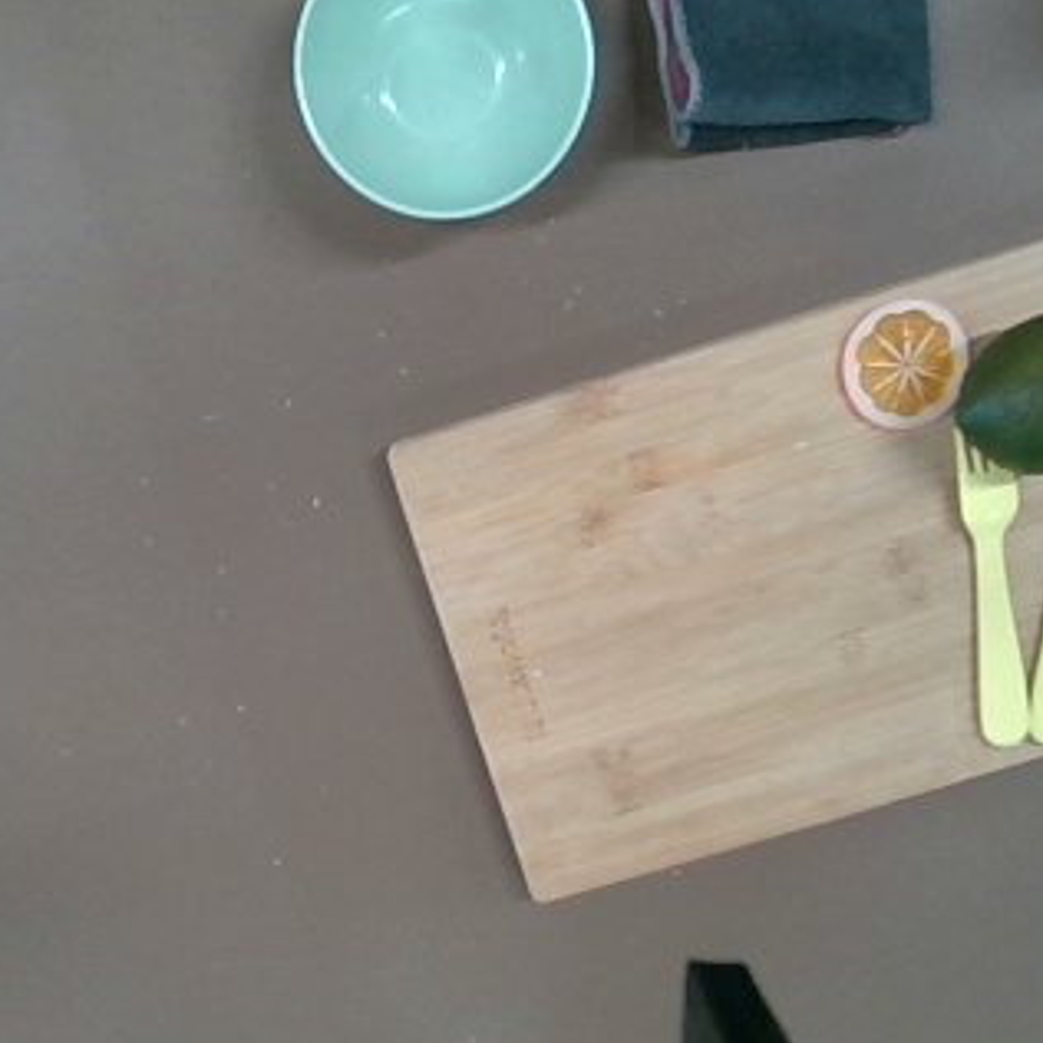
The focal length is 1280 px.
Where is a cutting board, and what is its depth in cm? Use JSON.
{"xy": [790, 572], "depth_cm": 59.2}
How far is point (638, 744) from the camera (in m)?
0.611
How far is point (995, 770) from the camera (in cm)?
61.4
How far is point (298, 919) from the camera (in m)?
0.648
